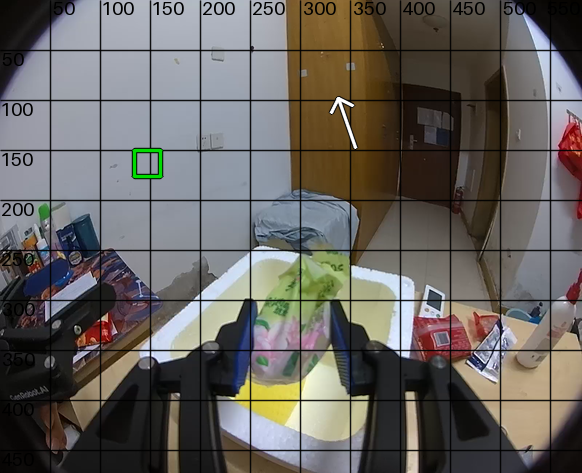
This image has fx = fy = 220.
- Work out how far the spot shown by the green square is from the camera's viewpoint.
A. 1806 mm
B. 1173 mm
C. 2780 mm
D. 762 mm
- D. 762 mm
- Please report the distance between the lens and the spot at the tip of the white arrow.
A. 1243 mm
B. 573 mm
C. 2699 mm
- A. 1243 mm
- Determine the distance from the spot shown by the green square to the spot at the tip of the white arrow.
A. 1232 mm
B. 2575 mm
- A. 1232 mm
